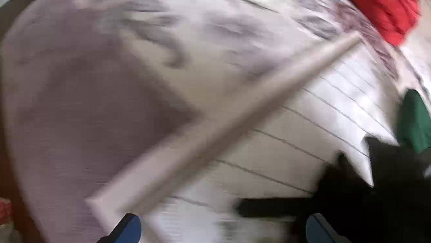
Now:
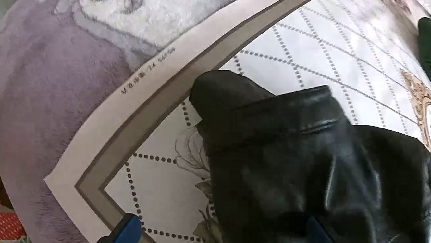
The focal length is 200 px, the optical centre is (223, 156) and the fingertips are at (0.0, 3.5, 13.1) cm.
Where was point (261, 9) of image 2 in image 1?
[274, 92]
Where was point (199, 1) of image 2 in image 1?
[229, 72]
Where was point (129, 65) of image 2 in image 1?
[168, 121]
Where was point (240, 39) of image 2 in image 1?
[256, 119]
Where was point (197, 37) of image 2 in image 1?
[225, 114]
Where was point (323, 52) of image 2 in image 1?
[313, 134]
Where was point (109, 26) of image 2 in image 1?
[151, 74]
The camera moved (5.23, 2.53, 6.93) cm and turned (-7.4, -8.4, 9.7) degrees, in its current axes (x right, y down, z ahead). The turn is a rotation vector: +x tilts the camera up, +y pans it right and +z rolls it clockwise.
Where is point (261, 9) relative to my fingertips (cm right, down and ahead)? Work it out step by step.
Match in image 1: (274, 92)
Lens distortion: too large to triangulate
Depth by eye ≈ 19.1 cm
Right of the camera ≈ 4.5 cm
Down from the camera ≈ -17.6 cm
From the fingertips = (right, down, depth) - fingertips = (4.5, -17.6, 19.1) - (0.0, 3.5, 13.1) = (4.5, -21.1, 6.0) cm
Between the fingers? no
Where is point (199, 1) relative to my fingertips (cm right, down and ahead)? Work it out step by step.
Match in image 1: (229, 72)
Lens distortion: too large to triangulate
Depth by eye ≈ 18.6 cm
Right of the camera ≈ -2.9 cm
Down from the camera ≈ -18.5 cm
From the fingertips = (right, down, depth) - fingertips = (-2.9, -18.5, 18.6) - (0.0, 3.5, 13.1) = (-2.9, -22.0, 5.5) cm
Between the fingers? no
